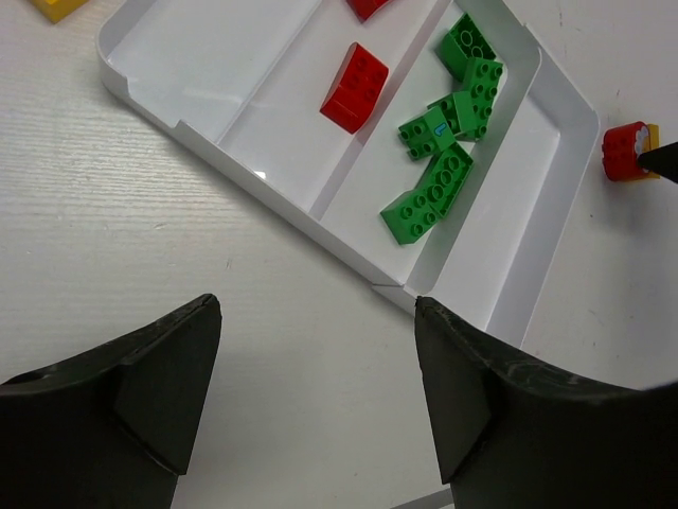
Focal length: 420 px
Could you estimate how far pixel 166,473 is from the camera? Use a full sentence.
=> The z-distance from the camera to pixel 166,473 is 10.3 cm.
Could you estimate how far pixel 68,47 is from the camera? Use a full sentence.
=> The z-distance from the camera to pixel 68,47 is 23.8 cm.
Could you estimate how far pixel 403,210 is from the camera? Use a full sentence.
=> The z-distance from the camera to pixel 403,210 is 31.6 cm.
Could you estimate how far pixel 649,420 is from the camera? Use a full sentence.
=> The z-distance from the camera to pixel 649,420 is 4.3 cm.
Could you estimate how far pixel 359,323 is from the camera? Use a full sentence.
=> The z-distance from the camera to pixel 359,323 is 32.6 cm.
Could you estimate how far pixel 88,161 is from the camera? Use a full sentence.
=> The z-distance from the camera to pixel 88,161 is 24.2 cm.
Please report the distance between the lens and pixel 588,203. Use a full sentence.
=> From the look of it, pixel 588,203 is 47.1 cm from the camera.
